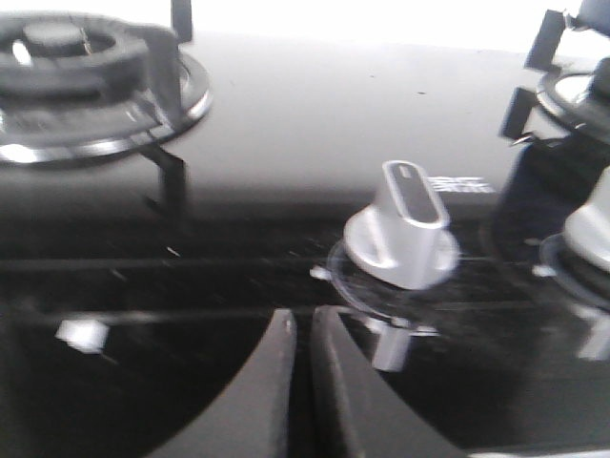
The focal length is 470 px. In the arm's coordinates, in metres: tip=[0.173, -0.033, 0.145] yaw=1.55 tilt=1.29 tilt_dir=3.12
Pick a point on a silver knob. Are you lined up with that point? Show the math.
Silver knob: pixel (398, 242)
Spot straight below the gripper: (295, 424)
Offset right in the picture ≈ 0.035 m
Offset up in the picture ≈ 0.055 m
Picture right, in the arm's axes = (cos(yaw), sin(yaw)) = (cos(1.55), sin(1.55)) = (0.021, 1.000)
Picture up, in the arm's axes = (-sin(yaw), cos(yaw)) = (-1.000, 0.021)
Move = offset right × picture right + offset up × picture up = 0.035 × (0.021, 1.000) + 0.055 × (-1.000, 0.021) = (-0.054, 0.036) m
Goal = tip + move = (0.173, -0.033) + (-0.054, 0.036) = (0.119, 0.003) m
Length of the move = √((-0.054)² + 0.036²) = 0.065 m
Lined up (within 0.02 m)? 0.065 ≥ 0.02, so no
